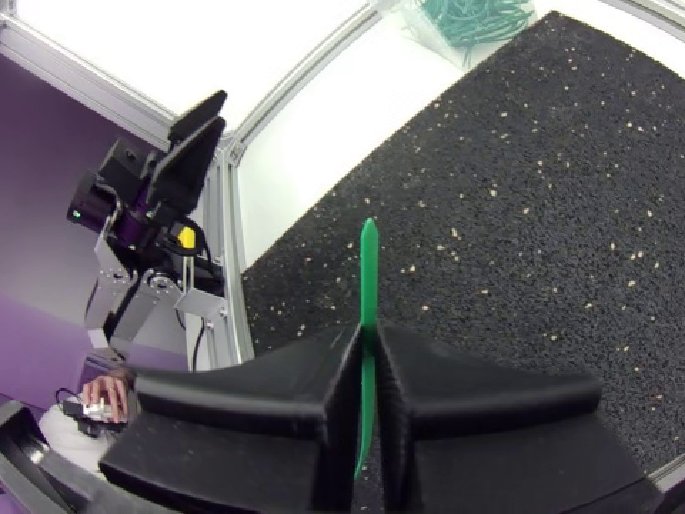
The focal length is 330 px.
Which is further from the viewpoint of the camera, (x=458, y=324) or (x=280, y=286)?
(x=280, y=286)

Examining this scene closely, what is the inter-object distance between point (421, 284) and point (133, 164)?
0.316 metres

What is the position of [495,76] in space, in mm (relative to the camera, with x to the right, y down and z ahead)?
(168, -202, 293)

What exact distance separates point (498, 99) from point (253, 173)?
0.474 meters

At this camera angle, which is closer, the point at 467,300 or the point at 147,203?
the point at 467,300

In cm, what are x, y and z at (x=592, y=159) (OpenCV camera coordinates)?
(20.6, -8.0, 20.1)

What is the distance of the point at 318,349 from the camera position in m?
0.073

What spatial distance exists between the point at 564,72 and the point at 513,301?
0.807ft

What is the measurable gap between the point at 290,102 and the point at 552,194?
1.878 ft

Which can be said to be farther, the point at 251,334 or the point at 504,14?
the point at 251,334

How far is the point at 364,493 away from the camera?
24.1cm

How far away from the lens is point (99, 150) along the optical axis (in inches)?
62.37

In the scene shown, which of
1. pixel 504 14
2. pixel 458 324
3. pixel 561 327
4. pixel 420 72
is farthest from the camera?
pixel 420 72

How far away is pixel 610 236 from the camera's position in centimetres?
18.0

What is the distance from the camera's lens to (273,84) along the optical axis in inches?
25.00

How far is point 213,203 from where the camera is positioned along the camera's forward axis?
60.4 cm

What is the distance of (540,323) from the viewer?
201 millimetres

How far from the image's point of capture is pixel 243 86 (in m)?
0.617

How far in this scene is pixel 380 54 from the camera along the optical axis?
1.579 ft

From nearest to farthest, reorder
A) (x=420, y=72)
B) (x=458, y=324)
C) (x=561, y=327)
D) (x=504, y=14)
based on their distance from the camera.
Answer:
(x=561, y=327), (x=458, y=324), (x=504, y=14), (x=420, y=72)

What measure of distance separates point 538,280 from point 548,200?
0.068 metres

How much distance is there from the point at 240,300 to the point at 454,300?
31.0 cm

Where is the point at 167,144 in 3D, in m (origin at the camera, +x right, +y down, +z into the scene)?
(-0.392, -0.240, 0.613)
